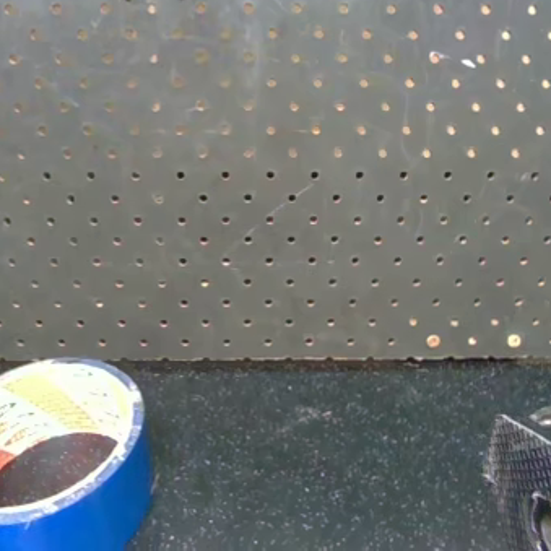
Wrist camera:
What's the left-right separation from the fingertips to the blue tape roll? Should be 0.061 m left.
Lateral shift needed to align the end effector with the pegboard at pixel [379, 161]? Approximately 0.076 m right.
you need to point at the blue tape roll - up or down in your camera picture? Go down to aim at the blue tape roll.
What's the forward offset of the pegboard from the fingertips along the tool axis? About 0.220 m along the axis.
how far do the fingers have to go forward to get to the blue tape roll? That'd be 0.063 m.
